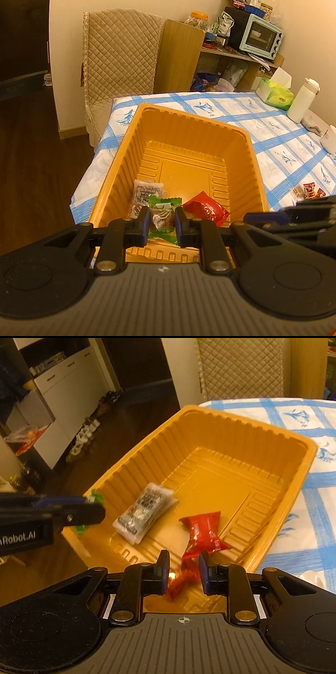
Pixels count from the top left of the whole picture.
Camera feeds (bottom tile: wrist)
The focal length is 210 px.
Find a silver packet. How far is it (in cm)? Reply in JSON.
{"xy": [145, 513], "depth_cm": 26.1}
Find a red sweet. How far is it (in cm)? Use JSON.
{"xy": [181, 579], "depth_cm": 20.5}
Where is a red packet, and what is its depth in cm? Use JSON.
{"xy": [202, 533], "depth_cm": 21.7}
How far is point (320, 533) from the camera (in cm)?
21.7
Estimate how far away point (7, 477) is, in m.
1.365
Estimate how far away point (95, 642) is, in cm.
4.3
